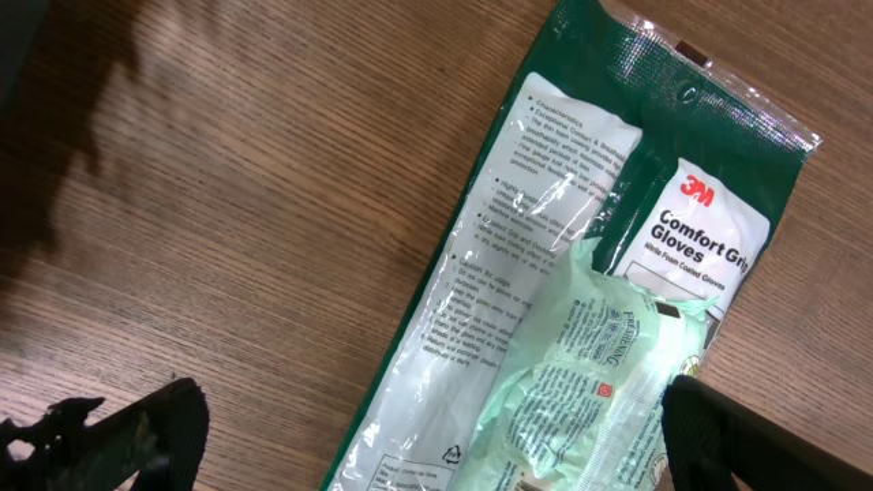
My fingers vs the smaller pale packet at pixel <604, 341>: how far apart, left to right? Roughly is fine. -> Right by 6 cm
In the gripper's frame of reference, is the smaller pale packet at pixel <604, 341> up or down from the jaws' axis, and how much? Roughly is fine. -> Down by 2 cm
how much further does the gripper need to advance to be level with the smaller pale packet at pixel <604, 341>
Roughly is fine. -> 5 cm
